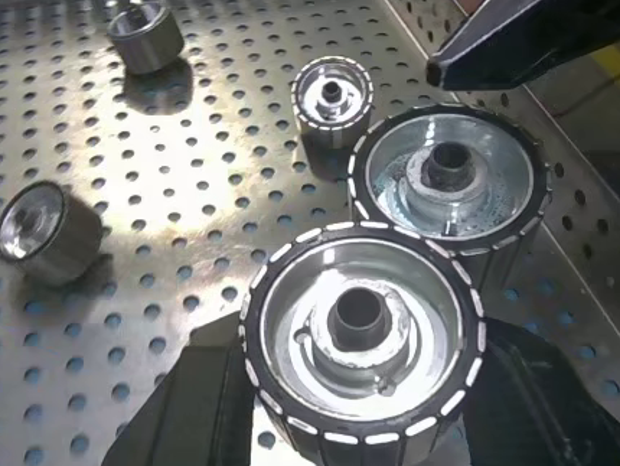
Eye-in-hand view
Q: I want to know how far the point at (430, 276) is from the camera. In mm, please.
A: Somewhere near 99 mm.
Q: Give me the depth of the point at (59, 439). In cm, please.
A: Roughly 18.5 cm.
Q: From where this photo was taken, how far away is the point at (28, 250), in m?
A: Its depth is about 0.219 m.
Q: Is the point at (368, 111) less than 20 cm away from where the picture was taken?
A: no
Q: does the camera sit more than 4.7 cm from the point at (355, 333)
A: yes
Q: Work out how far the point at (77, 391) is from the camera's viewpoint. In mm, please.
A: It's about 196 mm away.
